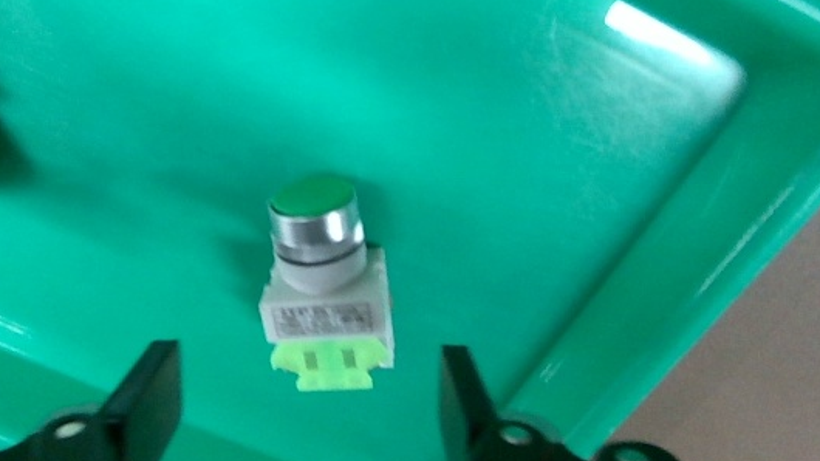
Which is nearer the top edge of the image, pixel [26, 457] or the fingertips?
The fingertips.
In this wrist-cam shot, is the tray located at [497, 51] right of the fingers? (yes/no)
Yes
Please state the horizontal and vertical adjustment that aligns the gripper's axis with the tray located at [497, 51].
54 mm to the right / 94 mm up.
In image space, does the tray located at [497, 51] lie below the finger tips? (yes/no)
No.
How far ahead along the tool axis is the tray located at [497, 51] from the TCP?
Approximately 18 mm.
